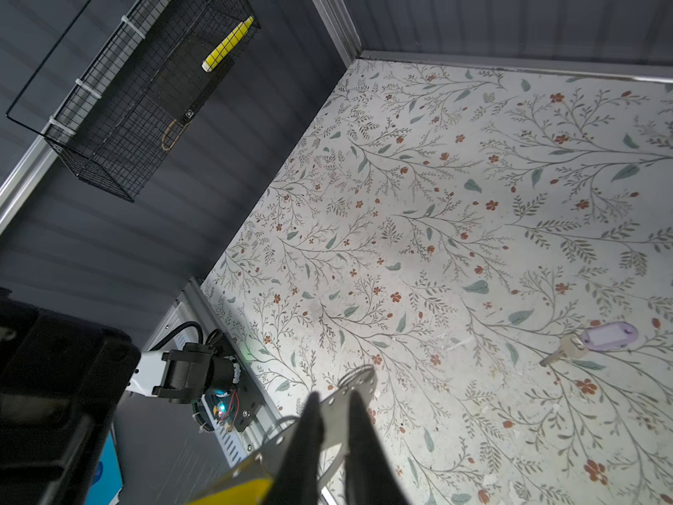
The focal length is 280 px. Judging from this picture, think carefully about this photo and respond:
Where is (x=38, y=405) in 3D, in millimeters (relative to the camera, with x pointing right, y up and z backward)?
(-126, -60, -120)

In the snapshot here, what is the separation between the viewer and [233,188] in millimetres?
755

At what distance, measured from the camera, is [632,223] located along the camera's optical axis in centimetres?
34.7

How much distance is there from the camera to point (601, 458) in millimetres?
295

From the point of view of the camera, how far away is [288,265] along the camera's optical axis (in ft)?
2.000

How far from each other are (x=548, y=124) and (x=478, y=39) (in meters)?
0.237

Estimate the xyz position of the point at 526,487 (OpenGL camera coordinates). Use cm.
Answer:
(20.9, -24.1, -31.5)

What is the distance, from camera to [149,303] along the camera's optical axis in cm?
74.3

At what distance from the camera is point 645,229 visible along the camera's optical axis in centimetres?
33.9

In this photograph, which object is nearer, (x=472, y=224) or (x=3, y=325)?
(x=3, y=325)

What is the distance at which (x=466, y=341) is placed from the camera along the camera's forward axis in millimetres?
394

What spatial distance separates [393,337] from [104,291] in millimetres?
664

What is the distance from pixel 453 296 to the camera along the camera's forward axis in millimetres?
421

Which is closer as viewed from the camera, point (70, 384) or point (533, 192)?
point (70, 384)

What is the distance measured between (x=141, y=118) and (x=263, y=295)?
1.304 ft

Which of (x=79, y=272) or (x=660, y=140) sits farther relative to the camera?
(x=79, y=272)

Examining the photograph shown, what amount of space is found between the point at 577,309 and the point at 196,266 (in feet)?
2.668

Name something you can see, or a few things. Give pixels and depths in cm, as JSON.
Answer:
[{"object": "lilac key", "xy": [591, 343], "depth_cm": 32.5}]
